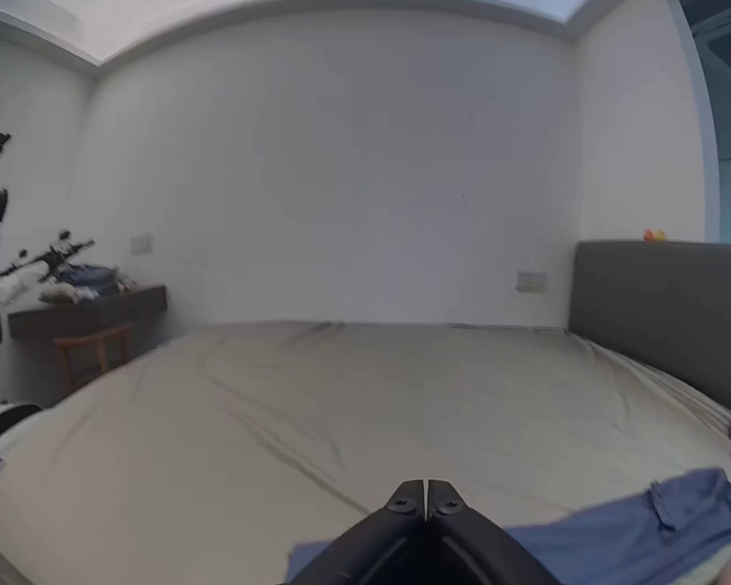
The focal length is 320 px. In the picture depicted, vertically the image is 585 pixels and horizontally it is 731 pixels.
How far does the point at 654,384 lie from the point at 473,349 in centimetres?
66.1

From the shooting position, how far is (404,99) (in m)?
1.45

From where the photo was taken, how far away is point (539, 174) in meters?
1.45

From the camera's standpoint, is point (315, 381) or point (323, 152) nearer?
point (315, 381)

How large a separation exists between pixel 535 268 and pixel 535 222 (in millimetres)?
249

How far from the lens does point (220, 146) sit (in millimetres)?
1514

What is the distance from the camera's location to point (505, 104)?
1.42 metres

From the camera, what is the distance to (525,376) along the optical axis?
840mm

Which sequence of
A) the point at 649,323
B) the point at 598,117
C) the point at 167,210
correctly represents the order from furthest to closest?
the point at 167,210
the point at 598,117
the point at 649,323

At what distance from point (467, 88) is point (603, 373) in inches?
59.54

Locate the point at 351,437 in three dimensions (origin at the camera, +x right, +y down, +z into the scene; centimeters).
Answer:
(-3.4, 27.5, 56.6)

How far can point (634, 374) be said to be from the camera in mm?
779

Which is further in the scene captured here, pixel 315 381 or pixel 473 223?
pixel 473 223

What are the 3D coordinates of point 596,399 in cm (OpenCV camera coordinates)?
(59.9, 26.6, 64.2)

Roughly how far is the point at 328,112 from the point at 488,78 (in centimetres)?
86.2

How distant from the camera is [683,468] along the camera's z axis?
12.15 inches

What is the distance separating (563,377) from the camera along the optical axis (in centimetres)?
80.8

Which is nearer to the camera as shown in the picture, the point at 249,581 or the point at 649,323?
the point at 249,581

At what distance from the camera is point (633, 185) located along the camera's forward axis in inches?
40.17

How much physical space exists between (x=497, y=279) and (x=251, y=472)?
1.43m

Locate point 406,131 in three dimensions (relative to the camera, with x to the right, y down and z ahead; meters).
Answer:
(0.171, -0.812, 1.471)

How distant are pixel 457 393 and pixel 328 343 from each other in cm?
59.3

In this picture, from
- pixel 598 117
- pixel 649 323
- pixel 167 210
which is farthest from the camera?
pixel 167 210
